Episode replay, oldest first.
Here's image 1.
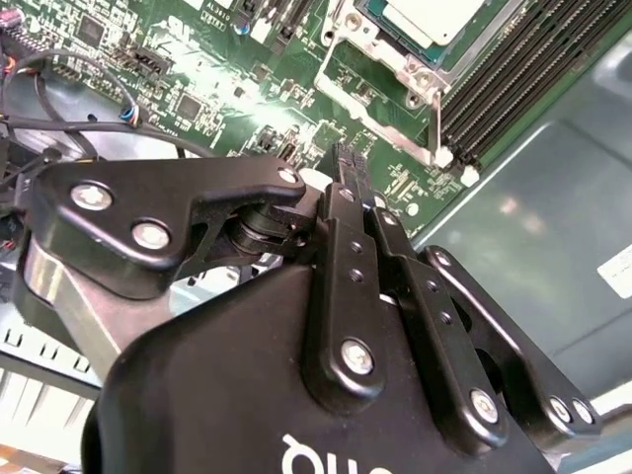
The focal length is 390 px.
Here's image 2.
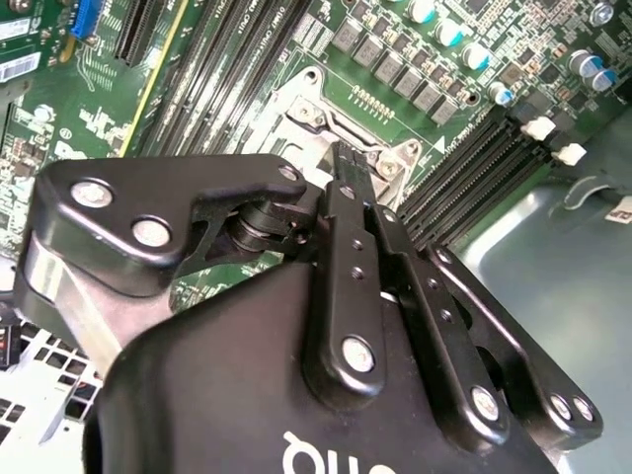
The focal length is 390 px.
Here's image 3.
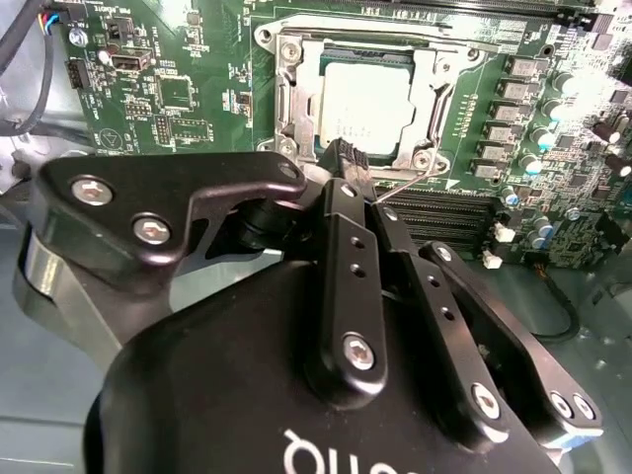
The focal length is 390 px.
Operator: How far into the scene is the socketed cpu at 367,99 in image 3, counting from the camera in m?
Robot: It's roughly 0.185 m from the lens.
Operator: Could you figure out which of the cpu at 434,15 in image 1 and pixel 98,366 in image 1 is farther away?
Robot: It's the cpu at 434,15 in image 1.
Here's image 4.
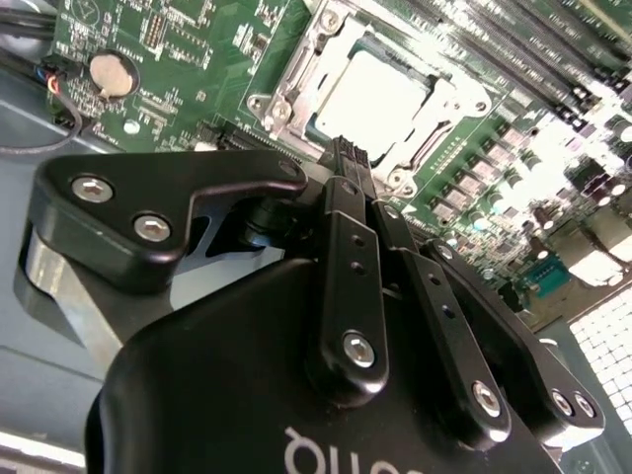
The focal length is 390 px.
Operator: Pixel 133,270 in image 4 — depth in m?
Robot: Close to 0.070 m.
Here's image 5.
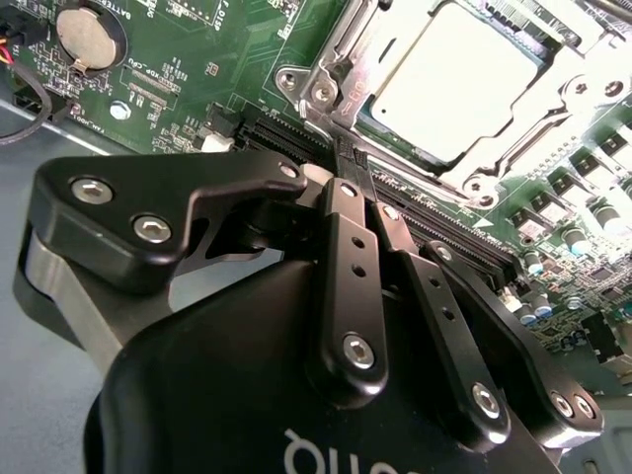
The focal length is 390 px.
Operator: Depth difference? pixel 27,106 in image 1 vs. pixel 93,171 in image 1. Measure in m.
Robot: The gap is 0.145 m.
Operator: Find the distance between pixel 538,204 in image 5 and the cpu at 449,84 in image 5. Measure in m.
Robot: I'd say 0.068 m.
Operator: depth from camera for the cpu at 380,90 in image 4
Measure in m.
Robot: The camera is 0.182 m from the cpu at 380,90 in image 4.
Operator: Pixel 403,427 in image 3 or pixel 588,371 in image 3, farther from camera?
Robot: My answer is pixel 588,371 in image 3.
